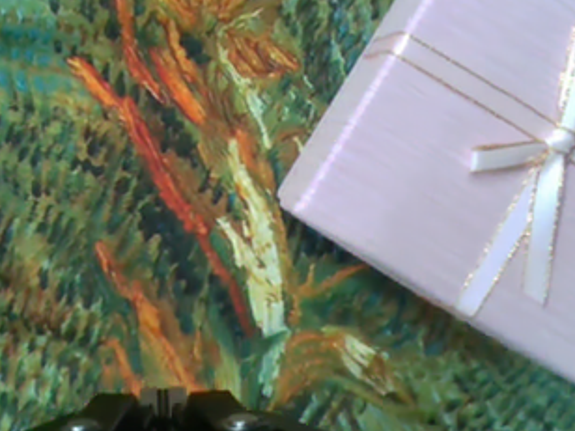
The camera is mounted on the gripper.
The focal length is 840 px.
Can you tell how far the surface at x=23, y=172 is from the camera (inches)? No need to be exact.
about 14 inches
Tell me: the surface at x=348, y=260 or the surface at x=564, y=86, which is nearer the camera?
the surface at x=564, y=86
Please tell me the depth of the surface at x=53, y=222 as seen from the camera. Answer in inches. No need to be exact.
about 15 inches
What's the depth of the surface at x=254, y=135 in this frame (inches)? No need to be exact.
about 15 inches
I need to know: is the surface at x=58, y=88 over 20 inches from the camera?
no
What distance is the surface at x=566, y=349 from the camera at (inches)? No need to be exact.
about 13 inches
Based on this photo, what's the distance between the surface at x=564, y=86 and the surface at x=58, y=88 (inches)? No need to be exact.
about 8 inches
